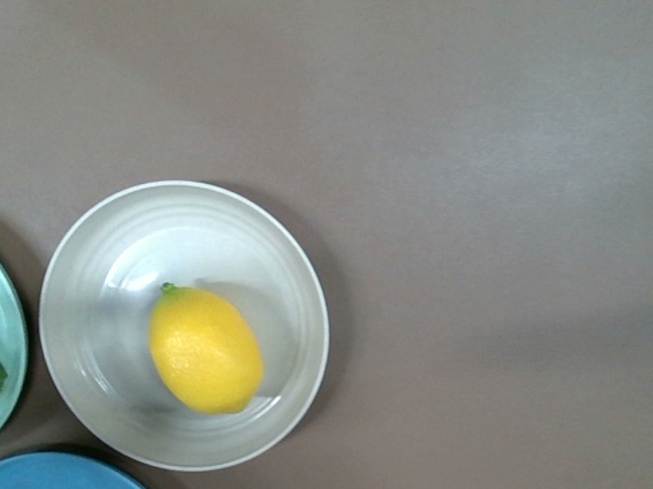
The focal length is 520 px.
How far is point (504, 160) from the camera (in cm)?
33.1
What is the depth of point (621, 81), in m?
0.317
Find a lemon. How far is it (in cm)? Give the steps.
Location: (203, 344)
Opposite edges: (206, 290), (206, 413)
Apparent size = 413 - 290 = 123 px
Physical size ≈ 7.6 cm
Depth = focal length × physical size / apparent size = 520 × 7.6 / 123 = 32.1 cm
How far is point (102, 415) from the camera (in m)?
0.373
